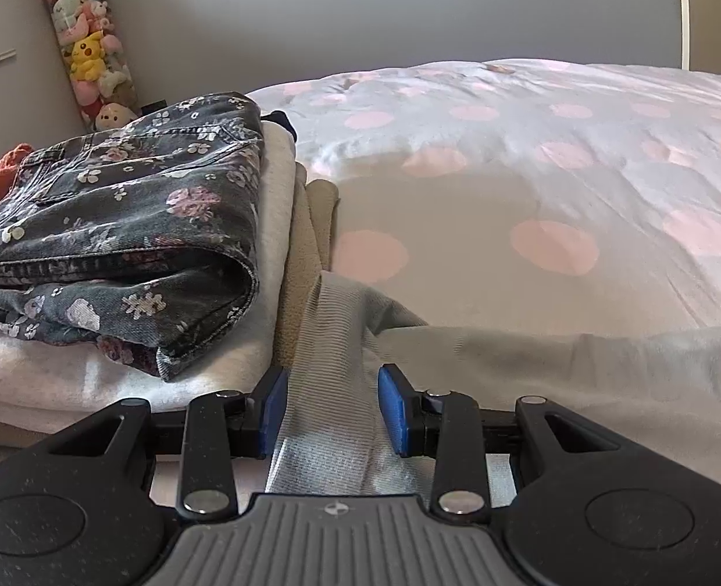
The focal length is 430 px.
From where the picture was taken, the surface at (26, 370) is about 0.172 m away.
The distance from the camera to the surface at (607, 516) comes out to 0.054 m.
The scene depth at the surface at (29, 83) is 1.147 m.
Between the surface at (639, 369) and the surface at (378, 59), the one that lies farther from the camera is the surface at (378, 59).
The 3D distance between the surface at (160, 130) and the surface at (26, 370) comes to 0.224 m.
The image puts the surface at (253, 136) at a depth of 0.300 m.
The surface at (160, 130) has a depth from the camera of 0.311 m.
The distance separating the surface at (607, 516) and the surface at (253, 136) is roughly 0.312 m.
